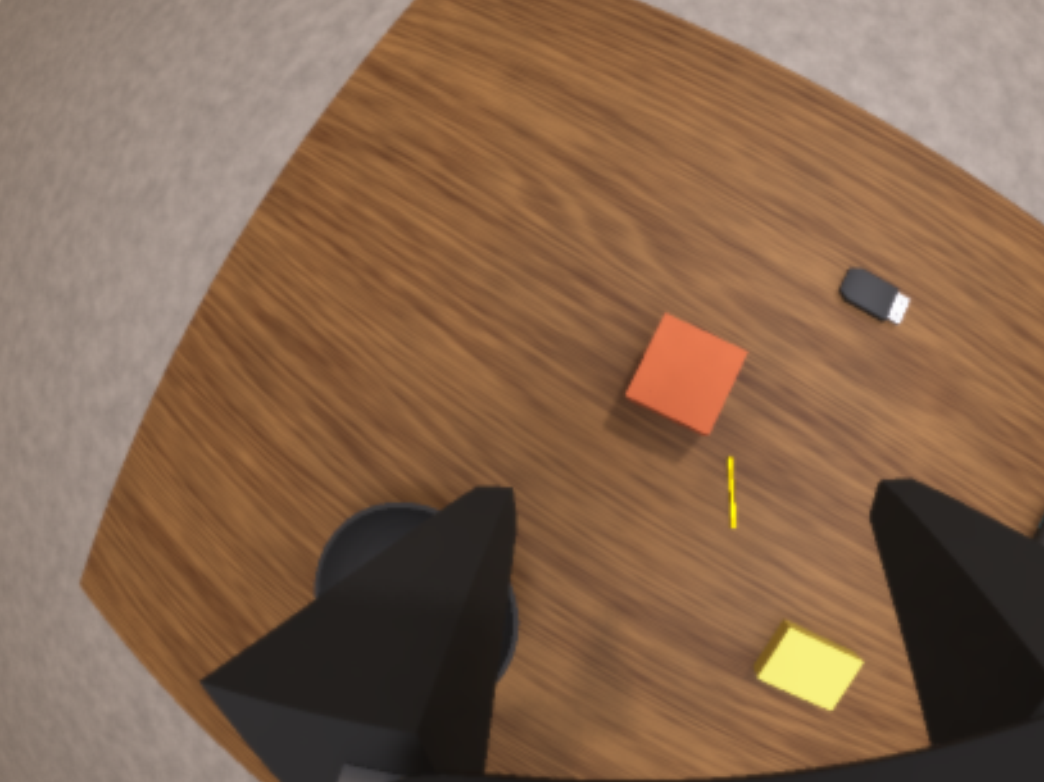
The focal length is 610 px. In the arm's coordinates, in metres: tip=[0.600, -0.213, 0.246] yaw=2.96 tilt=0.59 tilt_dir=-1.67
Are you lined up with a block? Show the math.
Block: pixel (806, 665)
Where the gripper would land: (674, 462)
Error right in the picture: about 0.074 m
Error up in the picture: about -0.119 m
Picture right, in the arm's axes = (cos(yaw), sin(yaw)) = (cos(2.96), sin(2.96)) = (-0.984, 0.181)
Picture up, in the arm's axes = (-sin(yaw), cos(yaw)) = (-0.181, -0.984)
Move = error right * picture right + error up * picture up = 0.074 * (-0.984, 0.181) + (-0.119) * (-0.181, -0.984) = (-0.051, 0.130) m
New position = tip + move = (0.600, -0.213) + (-0.051, 0.130) = (0.549, -0.083) m
Length of the move = sqrt((-0.051)^2 + 0.130^2) = 0.140 m
Lined up (within 0.02 m)? 0.140 >= 0.02, so no
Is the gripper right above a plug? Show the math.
Plug: pixel (873, 296)
Where the gripper would land: (674, 462)
Error right in the picture: about 0.119 m
Error up in the picture: about 0.093 m
Picture right, in the arm's axes = (cos(yaw), sin(yaw)) = (cos(2.96), sin(2.96)) = (-0.984, 0.181)
Picture up, in the arm's axes = (-sin(yaw), cos(yaw)) = (-0.181, -0.984)
Move = error right * picture right + error up * picture up = 0.119 * (-0.984, 0.181) + 0.093 * (-0.181, -0.984) = (-0.134, -0.070) m
New position = tip + move = (0.600, -0.213) + (-0.134, -0.070) = (0.466, -0.283) m
Length of the move = sqrt((-0.134)^2 + (-0.070)^2) = 0.151 m
Lined up (within 0.02 m)? 0.151 >= 0.02, so no
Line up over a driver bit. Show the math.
Driver bit: pixel (732, 493)
Where the gripper would land: (674, 462)
Error right in the picture: about 0.032 m
Error up in the picture: about -0.018 m
Picture right, in the arm's axes = (cos(yaw), sin(yaw)) = (cos(2.96), sin(2.96)) = (-0.984, 0.181)
Picture up, in the arm's axes = (-sin(yaw), cos(yaw)) = (-0.181, -0.984)
Move = error right * picture right + error up * picture up = 0.032 * (-0.984, 0.181) + (-0.018) * (-0.181, -0.984) = (-0.028, 0.024) m
New position = tip + move = (0.600, -0.213) + (-0.028, 0.024) = (0.572, -0.189) m
Length of the move = sqrt((-0.028)^2 + 0.024^2) = 0.037 m
Already lined up (within 0.02 m)? 0.037 >= 0.02, so no
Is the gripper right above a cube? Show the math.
Cube: pixel (686, 375)
Where the gripper would land: (674, 462)
Error right in the picture: about 0.005 m
Error up in the picture: about 0.046 m
Picture right, in the arm's axes = (cos(yaw), sin(yaw)) = (cos(2.96), sin(2.96)) = (-0.984, 0.181)
Picture up, in the arm's axes = (-sin(yaw), cos(yaw)) = (-0.181, -0.984)
Move = error right * picture right + error up * picture up = 0.005 * (-0.984, 0.181) + 0.046 * (-0.181, -0.984) = (-0.013, -0.044) m
New position = tip + move = (0.600, -0.213) + (-0.013, -0.044) = (0.587, -0.257) m
Length of the move = sqrt((-0.013)^2 + (-0.044)^2) = 0.046 m
Lined up (within 0.02 m)? 0.046 >= 0.02, so no
